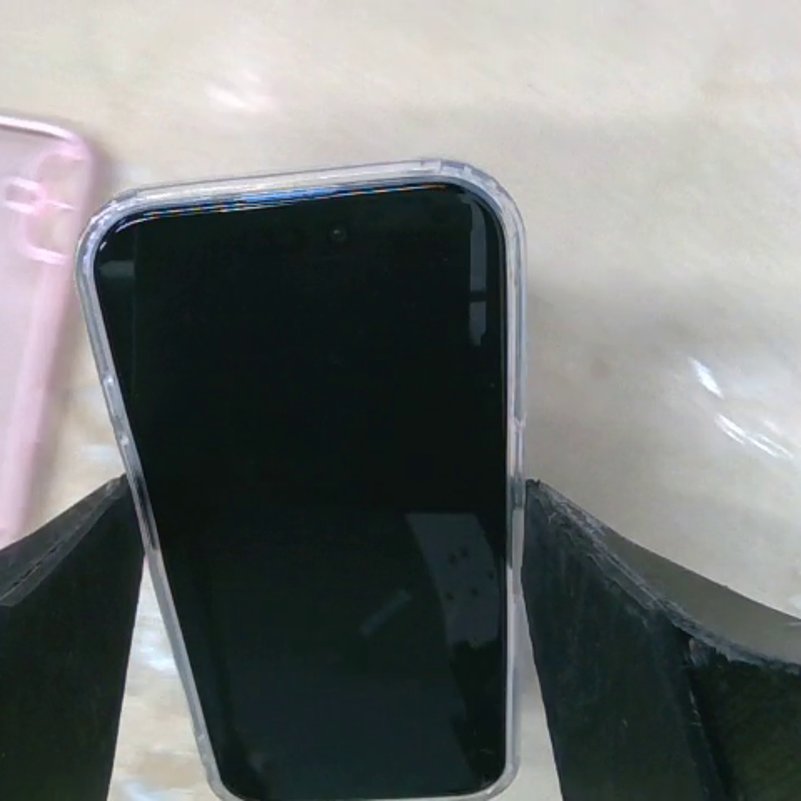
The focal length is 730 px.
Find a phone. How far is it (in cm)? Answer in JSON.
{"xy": [304, 299], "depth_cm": 12.0}
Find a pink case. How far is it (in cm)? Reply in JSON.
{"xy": [0, 199], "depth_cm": 26.2}
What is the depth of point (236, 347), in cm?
12.3
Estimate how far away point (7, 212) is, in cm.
26.1
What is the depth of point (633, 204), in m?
0.196
